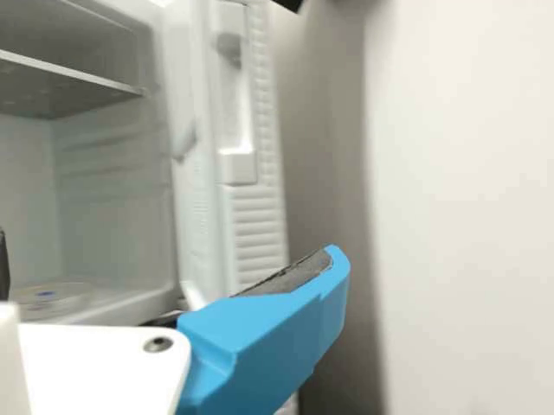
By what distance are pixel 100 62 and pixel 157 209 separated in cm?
22.2

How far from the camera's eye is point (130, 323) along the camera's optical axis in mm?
469

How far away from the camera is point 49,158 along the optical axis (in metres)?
0.617

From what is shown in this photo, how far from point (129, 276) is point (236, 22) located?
1.361 feet

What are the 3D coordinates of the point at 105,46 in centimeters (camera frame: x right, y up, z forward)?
(-24.2, 22.3, 52.7)

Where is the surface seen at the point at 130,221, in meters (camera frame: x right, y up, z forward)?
(-0.218, -0.021, 0.550)

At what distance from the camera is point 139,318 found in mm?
479

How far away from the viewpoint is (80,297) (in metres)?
0.452

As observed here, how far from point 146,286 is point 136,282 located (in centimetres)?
2.2

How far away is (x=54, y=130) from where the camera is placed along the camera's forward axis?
0.613m

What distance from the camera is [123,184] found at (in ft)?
1.815

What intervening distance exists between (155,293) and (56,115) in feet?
1.066

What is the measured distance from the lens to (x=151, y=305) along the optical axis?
49.2 centimetres

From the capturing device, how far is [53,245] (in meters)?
0.615

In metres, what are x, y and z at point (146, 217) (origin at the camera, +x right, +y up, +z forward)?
(-0.190, -0.014, 0.537)

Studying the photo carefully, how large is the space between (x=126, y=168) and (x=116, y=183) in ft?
0.101

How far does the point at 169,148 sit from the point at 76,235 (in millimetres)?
231

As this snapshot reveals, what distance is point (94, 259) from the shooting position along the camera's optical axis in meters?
0.584
